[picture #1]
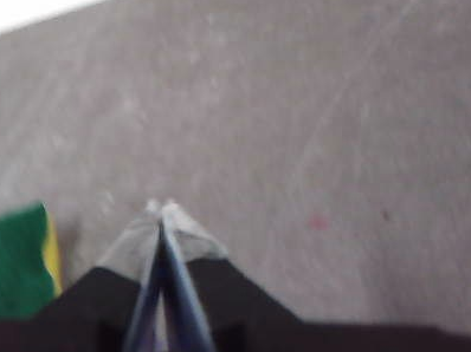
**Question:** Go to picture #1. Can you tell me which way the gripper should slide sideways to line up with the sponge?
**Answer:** left

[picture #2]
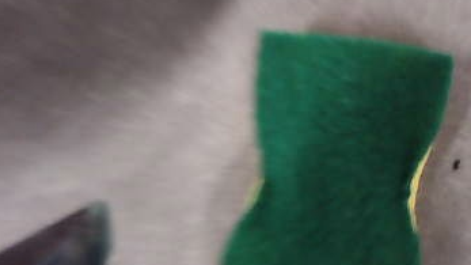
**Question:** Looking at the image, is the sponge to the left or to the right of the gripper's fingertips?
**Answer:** right

